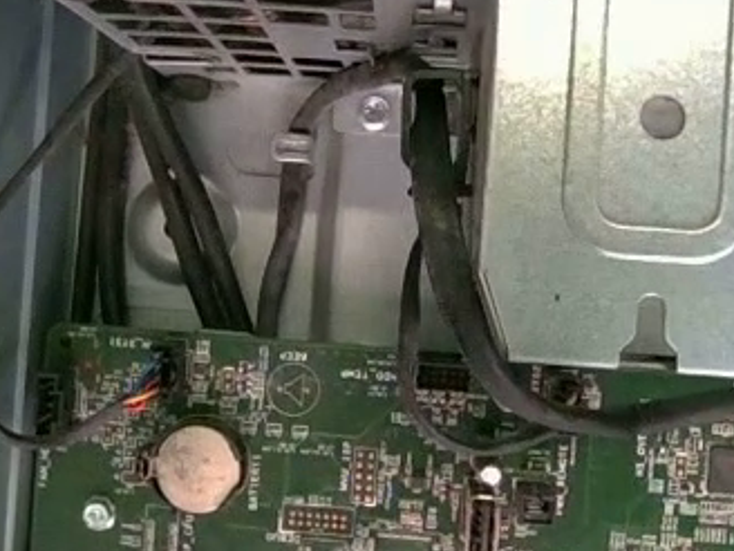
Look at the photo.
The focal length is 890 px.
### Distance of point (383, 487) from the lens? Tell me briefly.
Point (383, 487) appears at a camera distance of 8.3 inches.

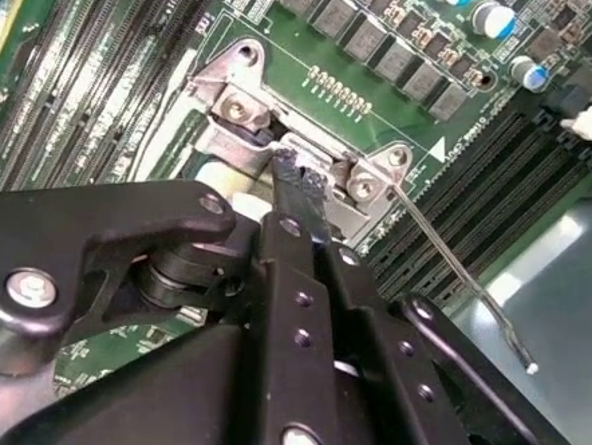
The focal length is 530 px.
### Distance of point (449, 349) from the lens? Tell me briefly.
Point (449, 349) appears at a camera distance of 4.3 inches.

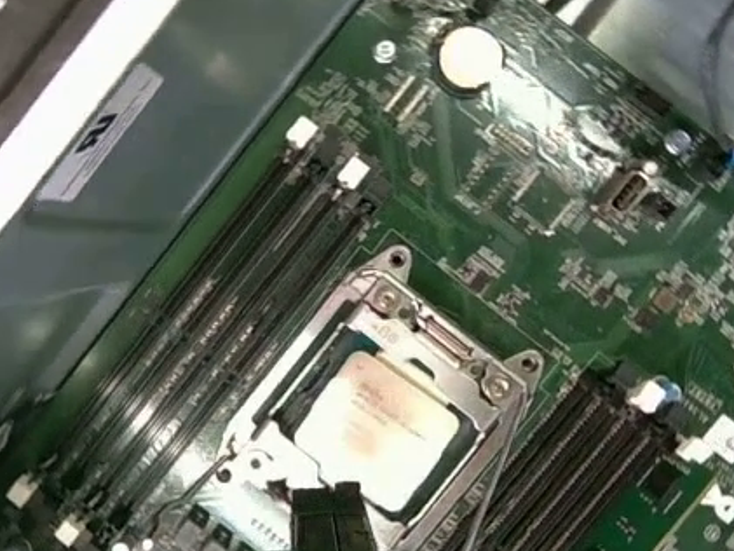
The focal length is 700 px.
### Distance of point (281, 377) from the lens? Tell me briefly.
Point (281, 377) appears at a camera distance of 9.1 inches.

